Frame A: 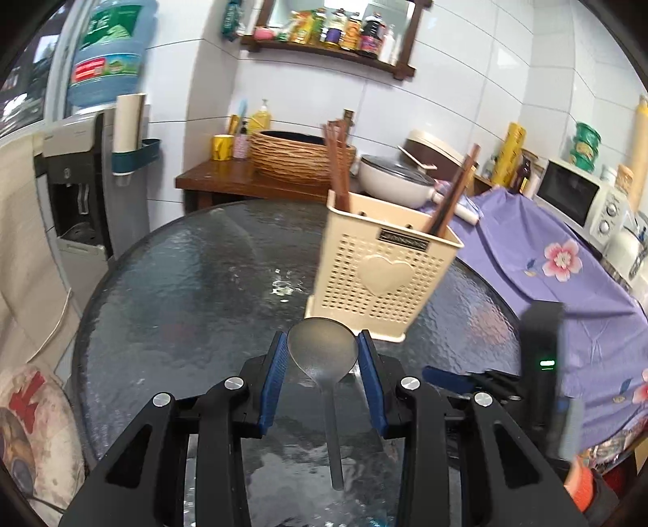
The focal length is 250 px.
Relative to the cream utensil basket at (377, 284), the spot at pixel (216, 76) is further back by 0.401 meters.
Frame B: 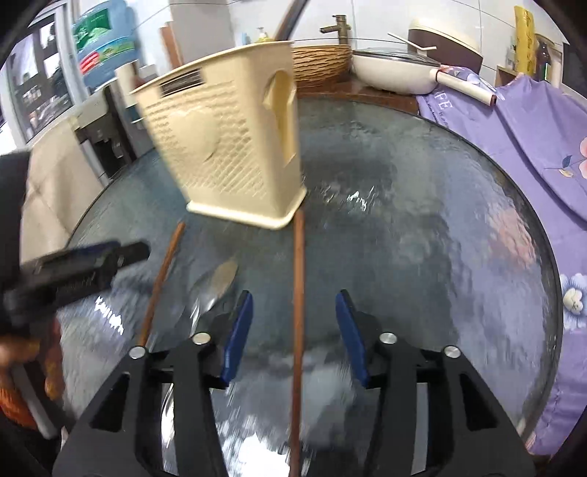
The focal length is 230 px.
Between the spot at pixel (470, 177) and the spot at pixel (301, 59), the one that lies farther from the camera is the spot at pixel (301, 59).
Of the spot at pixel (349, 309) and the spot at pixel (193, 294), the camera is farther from the spot at pixel (193, 294).
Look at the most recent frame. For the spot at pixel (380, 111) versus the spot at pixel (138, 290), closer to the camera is the spot at pixel (138, 290).
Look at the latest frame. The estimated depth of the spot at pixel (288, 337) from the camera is 0.142 meters.
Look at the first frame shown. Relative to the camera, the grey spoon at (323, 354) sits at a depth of 0.123 meters.
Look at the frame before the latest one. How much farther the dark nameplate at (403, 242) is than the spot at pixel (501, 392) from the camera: 0.074 meters.
